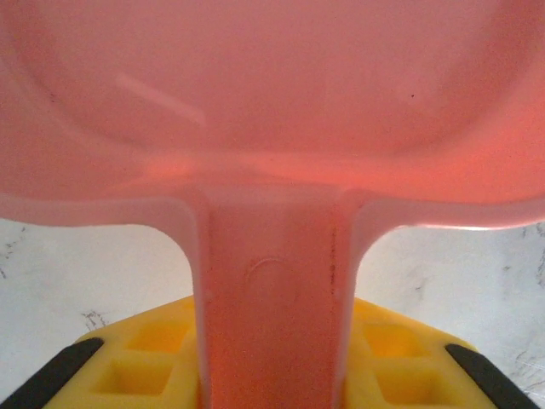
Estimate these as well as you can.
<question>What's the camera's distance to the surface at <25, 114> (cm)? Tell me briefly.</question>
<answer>Roughly 7.9cm from the viewpoint.</answer>
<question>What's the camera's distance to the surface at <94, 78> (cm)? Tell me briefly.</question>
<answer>Roughly 8.5cm from the viewpoint.</answer>
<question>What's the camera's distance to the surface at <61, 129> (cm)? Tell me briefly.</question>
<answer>Roughly 8.3cm from the viewpoint.</answer>
